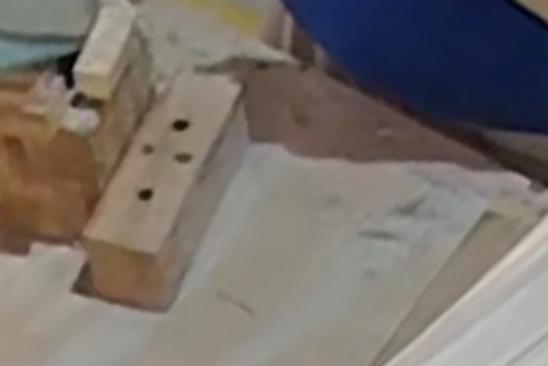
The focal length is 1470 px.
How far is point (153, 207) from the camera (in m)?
0.898
